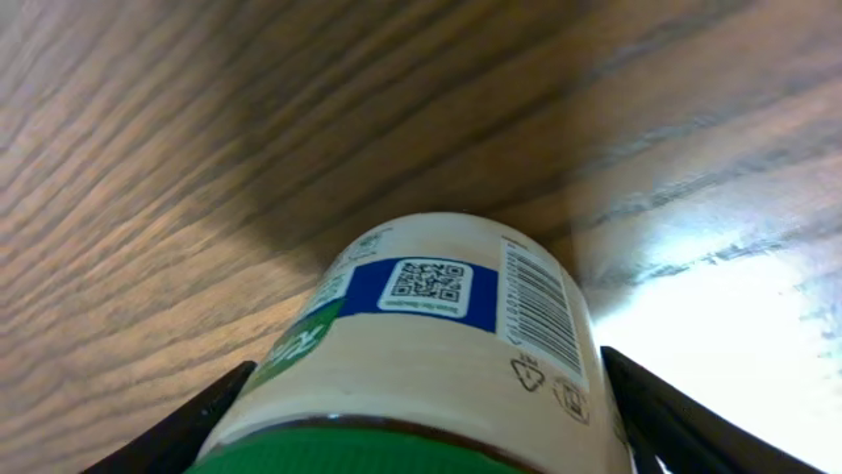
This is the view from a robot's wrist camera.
The length of the QR code at (430, 281) is what (m)?
Answer: 0.011
